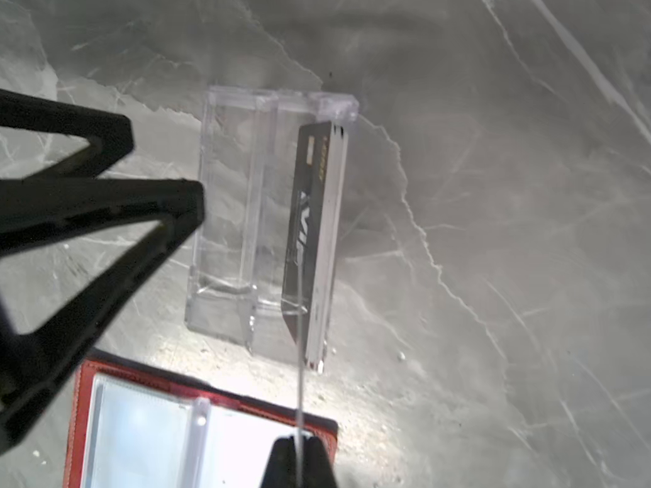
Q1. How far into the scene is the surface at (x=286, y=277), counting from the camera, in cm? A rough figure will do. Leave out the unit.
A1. 21

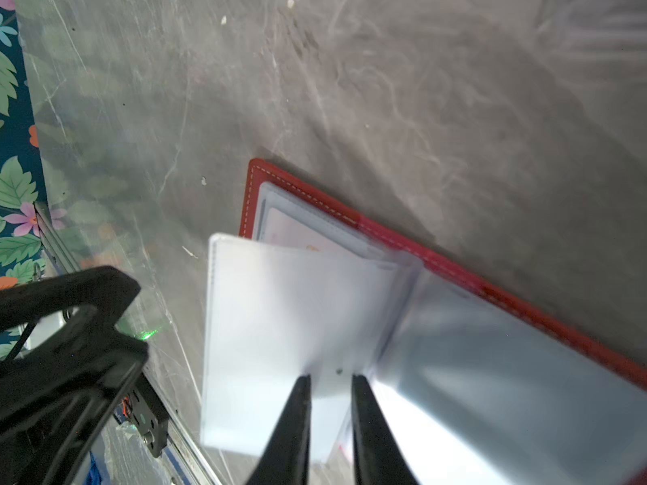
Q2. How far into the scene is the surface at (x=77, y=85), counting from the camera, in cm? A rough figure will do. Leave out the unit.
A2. 24

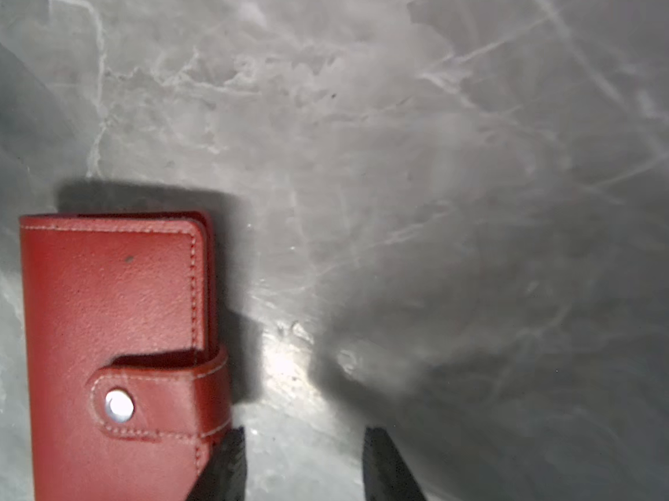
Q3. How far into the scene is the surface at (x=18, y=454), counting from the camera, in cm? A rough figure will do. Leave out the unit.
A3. 16

